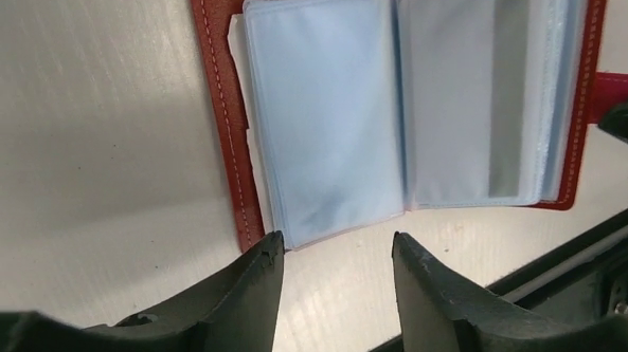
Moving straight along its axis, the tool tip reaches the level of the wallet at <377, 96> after 0.053 meters.
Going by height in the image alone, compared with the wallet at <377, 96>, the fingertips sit lower.
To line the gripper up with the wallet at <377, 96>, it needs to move 0.016 meters right.
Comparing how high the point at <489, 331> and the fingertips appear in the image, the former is lower.
